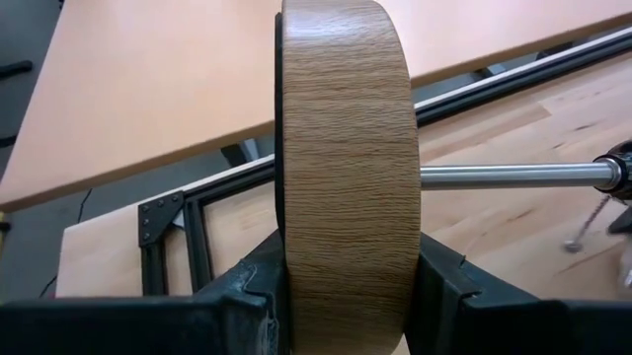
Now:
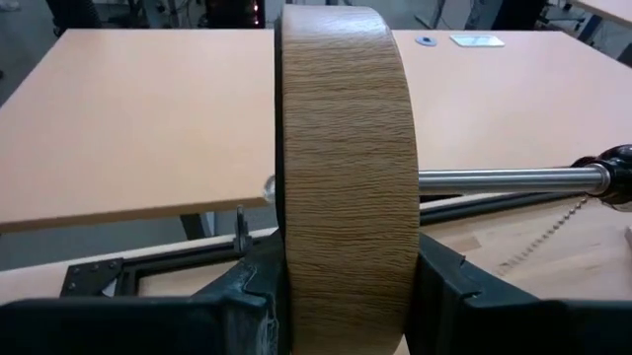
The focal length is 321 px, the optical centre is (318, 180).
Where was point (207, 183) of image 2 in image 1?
[242, 110]
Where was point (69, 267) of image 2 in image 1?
[139, 207]
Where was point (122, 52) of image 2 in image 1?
[123, 0]
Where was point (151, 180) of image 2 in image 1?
[188, 119]
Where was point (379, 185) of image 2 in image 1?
moved
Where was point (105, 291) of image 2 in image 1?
[175, 221]
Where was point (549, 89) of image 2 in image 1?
out of view
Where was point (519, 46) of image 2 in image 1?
out of view
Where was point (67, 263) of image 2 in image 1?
[138, 203]
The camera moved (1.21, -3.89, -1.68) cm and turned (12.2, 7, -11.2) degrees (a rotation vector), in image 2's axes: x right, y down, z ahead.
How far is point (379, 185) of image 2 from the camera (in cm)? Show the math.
In image 1: it moved, so can't triangulate
Depth by eye ≈ 8.1 cm
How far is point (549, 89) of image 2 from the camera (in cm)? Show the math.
In image 1: out of view, so can't triangulate
Depth by eye ≈ 92.8 cm
